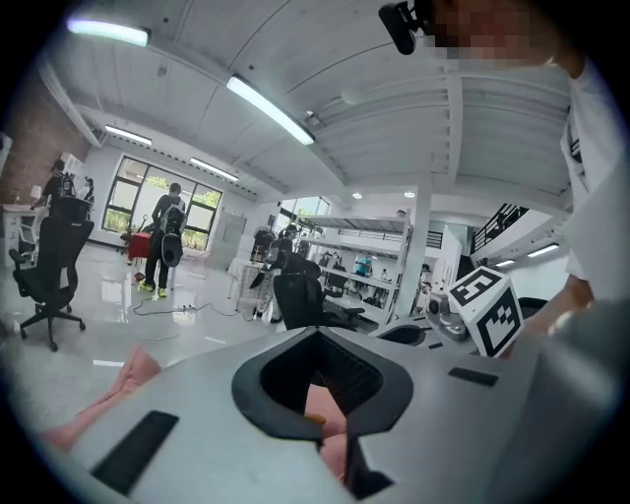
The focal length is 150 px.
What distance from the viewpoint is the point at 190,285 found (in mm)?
2536

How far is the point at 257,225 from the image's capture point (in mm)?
5465

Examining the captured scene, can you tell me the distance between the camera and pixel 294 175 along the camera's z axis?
3352mm

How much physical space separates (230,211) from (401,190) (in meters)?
5.245

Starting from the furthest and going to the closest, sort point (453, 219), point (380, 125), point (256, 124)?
point (453, 219) > point (256, 124) > point (380, 125)

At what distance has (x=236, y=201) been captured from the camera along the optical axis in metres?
4.887

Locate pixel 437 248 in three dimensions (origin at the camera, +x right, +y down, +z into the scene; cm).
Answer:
(633.2, -26.4, 653.7)

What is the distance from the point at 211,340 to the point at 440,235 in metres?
9.471

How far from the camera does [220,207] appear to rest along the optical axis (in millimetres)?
4561

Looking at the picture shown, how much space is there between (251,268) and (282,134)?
7.464 feet

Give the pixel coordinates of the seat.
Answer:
(129, 370)

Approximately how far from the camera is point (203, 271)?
12.544 feet

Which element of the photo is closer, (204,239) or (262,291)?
(262,291)

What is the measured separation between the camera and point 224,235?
15.524ft

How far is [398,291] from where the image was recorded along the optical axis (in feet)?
6.606

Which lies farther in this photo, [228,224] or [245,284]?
[228,224]

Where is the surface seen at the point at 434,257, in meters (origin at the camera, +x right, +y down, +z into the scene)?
(6.165, 0.201, 6.587)

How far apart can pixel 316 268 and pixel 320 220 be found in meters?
1.643
